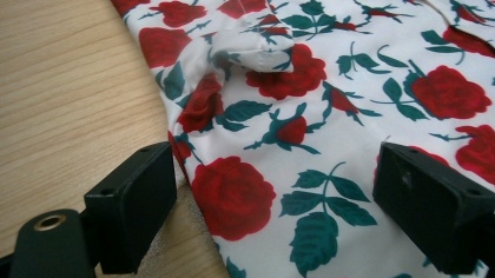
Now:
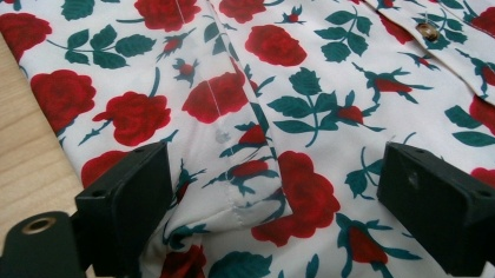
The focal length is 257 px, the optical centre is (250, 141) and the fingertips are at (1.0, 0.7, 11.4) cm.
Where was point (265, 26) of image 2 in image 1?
out of view
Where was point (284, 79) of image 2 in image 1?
[296, 5]
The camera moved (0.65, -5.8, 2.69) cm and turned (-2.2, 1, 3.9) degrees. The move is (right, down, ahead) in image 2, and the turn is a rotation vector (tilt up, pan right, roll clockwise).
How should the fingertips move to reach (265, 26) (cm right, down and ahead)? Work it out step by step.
In image 1: out of view, so can't triangulate
Depth by eye ~ 13.7 cm
Right of the camera = (x - centre x) * depth / focal length = (265 - 250) * 13.7 / 257 = 0.8 cm
Down from the camera = (y - centre y) * depth / focal length = (26 - 141) * 13.7 / 257 = -6.1 cm
From the fingertips = (right, down, depth) - fingertips = (0.8, -6.1, 13.7) - (1.0, 0.7, 11.4) = (-0.2, -6.8, 2.3) cm
Would the fingertips close on that exact spot? no
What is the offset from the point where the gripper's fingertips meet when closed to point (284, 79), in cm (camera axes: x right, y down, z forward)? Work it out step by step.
In image 1: (296, 5)
Lens distortion: small
Without the rotation = (296, 5) rotated by (2.2, -1, -3.9) degrees = (282, -10)
Disparity in y = -10 - 79 = -89 px
Pixels from centre = -10 - 141 = -151 px
Depth = (focal length * move down - pixels from centre * move ahead) / disparity = (257 * (-5.8) - (-151) * 2.69) / (-89) = (-1490.6 - (-406.19)) / (-89) = -1084.41 / (-89) = 12.2 cm
Right of the camera = (x - centre x) * depth / focal length = (284 - 250) * 12.2 / 257 = 1.6 cm
Down from the camera = (y - centre y) * depth / focal length = (79 - 141) * 12.2 / 257 = -2.9 cm
From the fingertips = (right, down, depth) - fingertips = (1.6, -2.9, 12.2) - (1.0, 0.7, 11.4) = (0.6, -3.6, 0.8) cm
Would the fingertips close on that exact spot? no
